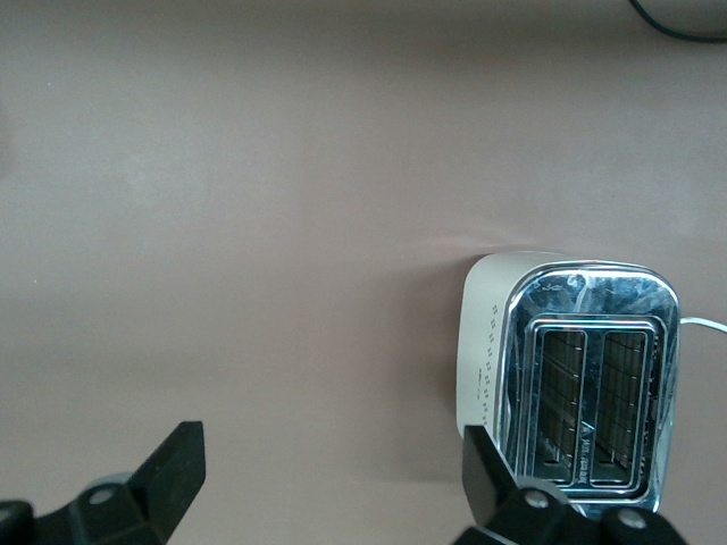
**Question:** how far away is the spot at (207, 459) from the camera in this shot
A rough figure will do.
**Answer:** About 56 cm.

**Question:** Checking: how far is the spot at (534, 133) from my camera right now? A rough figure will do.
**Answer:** Somewhere near 52 cm.

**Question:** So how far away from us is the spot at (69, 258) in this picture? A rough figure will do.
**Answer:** Maybe 53 cm.

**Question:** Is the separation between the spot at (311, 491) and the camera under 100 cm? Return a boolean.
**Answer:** true

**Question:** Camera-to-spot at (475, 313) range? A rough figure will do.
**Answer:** I'd estimate 46 cm.

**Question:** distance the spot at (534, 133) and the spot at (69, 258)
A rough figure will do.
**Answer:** I'd say 58 cm.

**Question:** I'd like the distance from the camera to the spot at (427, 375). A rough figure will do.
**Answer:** About 55 cm from the camera.

